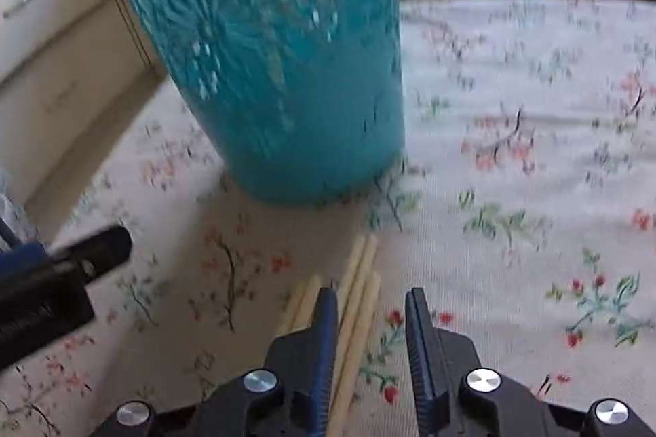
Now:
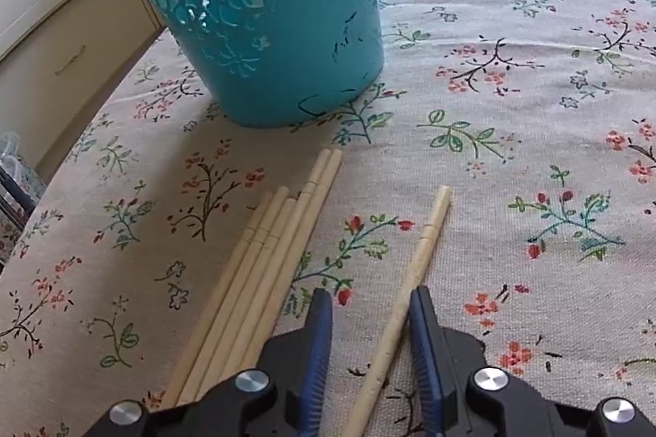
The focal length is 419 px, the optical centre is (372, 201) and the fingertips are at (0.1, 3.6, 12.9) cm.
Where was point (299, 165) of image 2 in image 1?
[329, 251]
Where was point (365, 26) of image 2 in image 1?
[393, 102]
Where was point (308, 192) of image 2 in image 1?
[347, 283]
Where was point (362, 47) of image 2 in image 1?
[389, 125]
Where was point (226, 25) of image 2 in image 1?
[251, 101]
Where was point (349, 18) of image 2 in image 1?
[379, 95]
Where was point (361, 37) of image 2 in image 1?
[389, 114]
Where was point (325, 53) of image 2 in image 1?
[354, 132]
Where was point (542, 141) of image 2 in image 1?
[572, 224]
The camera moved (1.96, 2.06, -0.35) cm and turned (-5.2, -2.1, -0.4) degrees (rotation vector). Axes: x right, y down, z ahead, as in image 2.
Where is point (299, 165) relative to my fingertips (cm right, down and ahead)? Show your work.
In image 1: (329, 251)
Lens distortion: small
Corrected for the turn = (329, 251) rotated by (5.2, 2.1, 0.4) degrees = (344, 212)
Parallax in y = 212 − 165 = 47 px
Pixels from centre = 212 − 201 = 11 px
Depth = (focal length × move down − pixels from centre × move ahead) / parallax = (419 × 2.06 − 11 × (-0.35)) / 47 = (863.14 − (-3.85)) / 47 = 866.99 / 47 = 18.4 cm
Right of the camera = (x − centre x) × depth / focal length = (299 − 372) × 18.4 / 419 = -3.2 cm
Down from the camera = (y − centre y) × depth / focal length = (165 − 201) × 18.4 / 419 = -1.6 cm
From the fingertips = (right, down, depth) − fingertips = (-3.2, -1.6, 18.4) − (0.1, 3.6, 12.9) = (-3.3, -5.2, 5.5) cm
Between the fingers? no
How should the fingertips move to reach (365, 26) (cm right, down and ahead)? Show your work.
In image 1: (393, 102)
Lens distortion: small
Corrected for the turn = (393, 102) rotated by (5.2, 2.1, 0.4) degrees = (410, 61)
Parallax in x = 410 − 365 = 45 px
Pixels from centre = 410 − 372 = 38 px
Depth = (focal length × move right − pixels from centre × move ahead) / parallax = (419 × 1.96 − 38 × (-0.35)) / 45 = (821.24 − (-13.3)) / 45 = 834.54 / 45 = 18.5 cm
Right of the camera ≈ -0.3 cm
Down from the camera ≈ -8.2 cm
From the fingertips = (right, down, depth) − fingertips = (-0.3, -8.2, 18.5) − (0.1, 3.6, 12.9) = (-0.4, -11.8, 5.6) cm
Between the fingers? no
